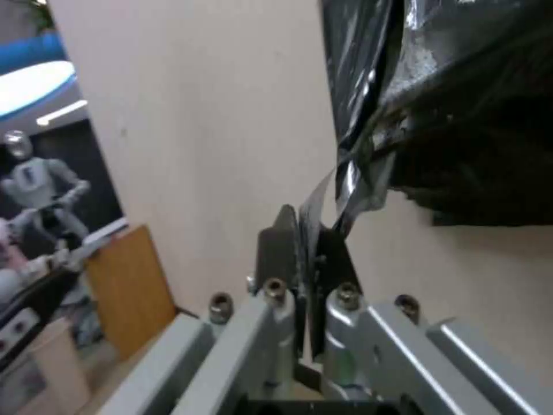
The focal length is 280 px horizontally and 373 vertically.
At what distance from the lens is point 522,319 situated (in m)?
0.370

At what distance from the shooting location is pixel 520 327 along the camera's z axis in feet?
1.227

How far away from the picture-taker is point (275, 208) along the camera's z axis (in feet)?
2.148

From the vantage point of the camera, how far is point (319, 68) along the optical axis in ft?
1.509

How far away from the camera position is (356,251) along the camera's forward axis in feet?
1.742

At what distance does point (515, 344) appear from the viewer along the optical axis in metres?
0.386

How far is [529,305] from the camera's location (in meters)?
0.359
